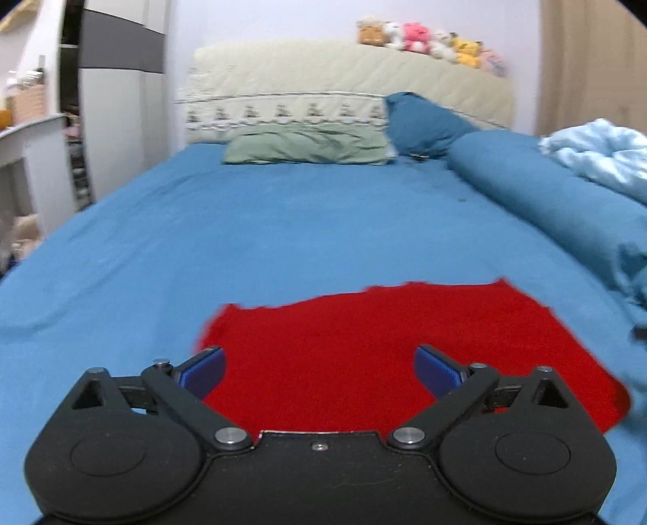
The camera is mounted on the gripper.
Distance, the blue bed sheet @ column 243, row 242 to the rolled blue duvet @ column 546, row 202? around 68.2 cm
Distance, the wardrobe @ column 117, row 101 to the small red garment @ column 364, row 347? around 139.2 cm
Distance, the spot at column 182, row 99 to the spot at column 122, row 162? around 56.4 cm
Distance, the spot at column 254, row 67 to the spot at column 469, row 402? around 161.3 cm
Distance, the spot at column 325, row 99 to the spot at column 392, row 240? around 110.6 cm
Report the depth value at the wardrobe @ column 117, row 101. around 91.0 cm
